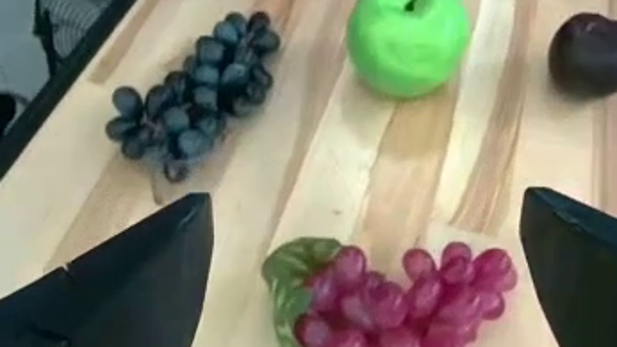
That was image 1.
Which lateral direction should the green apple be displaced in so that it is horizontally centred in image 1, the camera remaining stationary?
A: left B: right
A: left
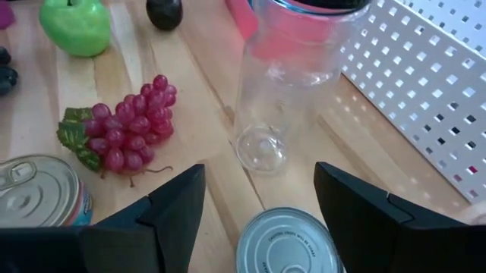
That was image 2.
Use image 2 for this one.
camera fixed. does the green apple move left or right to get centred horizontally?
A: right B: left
A: right
